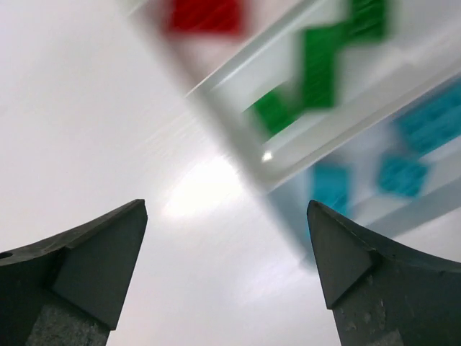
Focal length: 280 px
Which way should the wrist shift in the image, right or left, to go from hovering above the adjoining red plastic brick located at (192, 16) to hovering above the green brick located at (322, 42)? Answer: right
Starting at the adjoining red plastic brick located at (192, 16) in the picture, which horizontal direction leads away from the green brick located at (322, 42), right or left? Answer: left
